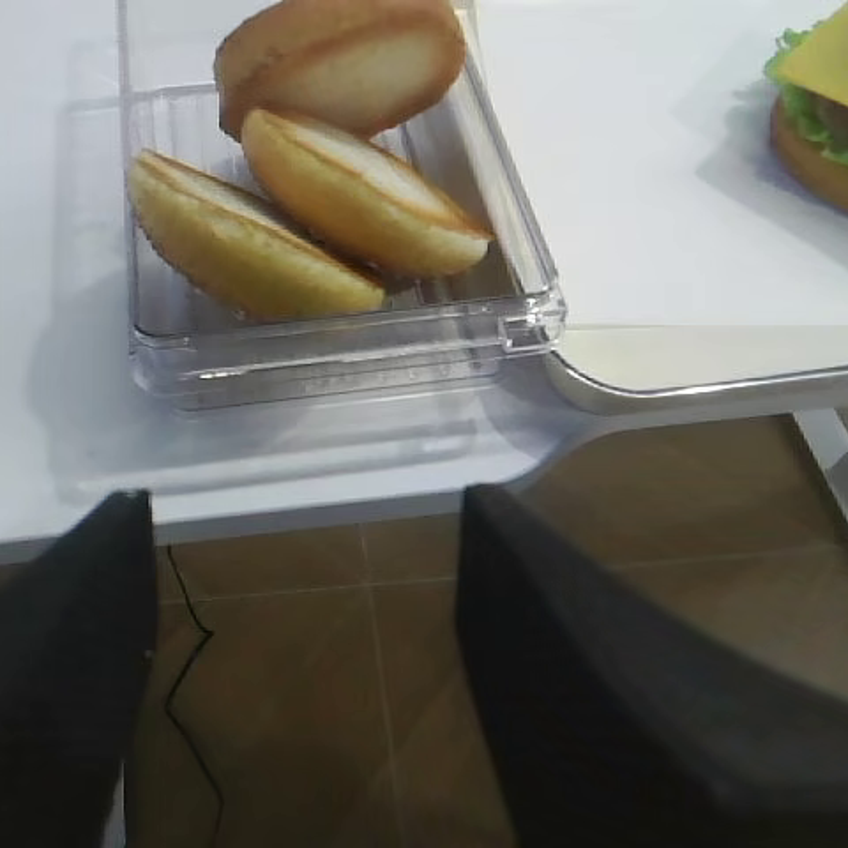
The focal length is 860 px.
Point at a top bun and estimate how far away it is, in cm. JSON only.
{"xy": [357, 66], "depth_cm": 30.2}
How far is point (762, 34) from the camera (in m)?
0.421
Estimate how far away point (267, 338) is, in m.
0.259
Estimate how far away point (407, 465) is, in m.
0.292
